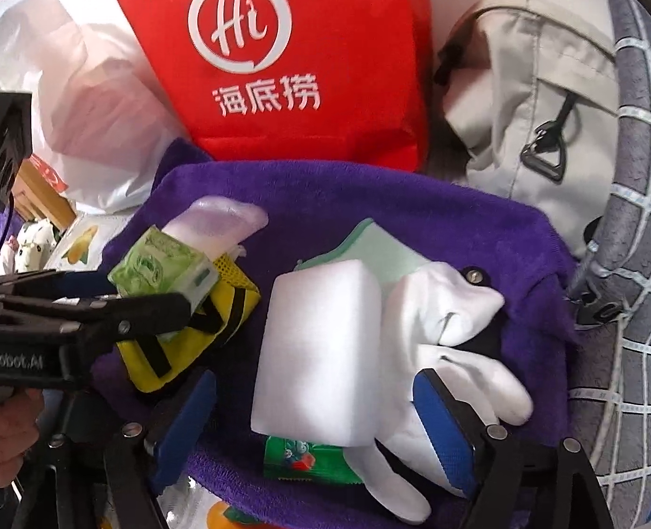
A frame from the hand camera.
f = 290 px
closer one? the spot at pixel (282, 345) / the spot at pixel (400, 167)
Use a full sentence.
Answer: Of the spot at pixel (282, 345) and the spot at pixel (400, 167), the one in front from the camera's view is the spot at pixel (282, 345).
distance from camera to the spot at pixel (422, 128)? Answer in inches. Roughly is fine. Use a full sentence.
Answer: From where the picture was taken, the spot at pixel (422, 128) is about 8 in away.
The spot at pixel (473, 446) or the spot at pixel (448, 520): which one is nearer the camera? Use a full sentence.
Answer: Looking at the spot at pixel (473, 446) and the spot at pixel (448, 520), what sits nearer the lens is the spot at pixel (473, 446).
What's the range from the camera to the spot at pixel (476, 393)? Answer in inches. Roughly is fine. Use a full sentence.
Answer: The spot at pixel (476, 393) lies at roughly 4 in from the camera.
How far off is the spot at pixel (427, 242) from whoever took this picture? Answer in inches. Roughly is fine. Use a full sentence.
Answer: The spot at pixel (427, 242) sits 8 in from the camera.
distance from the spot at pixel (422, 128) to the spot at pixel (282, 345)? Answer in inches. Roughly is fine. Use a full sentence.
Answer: The estimated distance from the spot at pixel (282, 345) to the spot at pixel (422, 128) is 7 in.
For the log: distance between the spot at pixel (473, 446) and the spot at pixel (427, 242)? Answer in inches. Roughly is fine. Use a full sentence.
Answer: The estimated distance from the spot at pixel (427, 242) to the spot at pixel (473, 446) is 6 in.
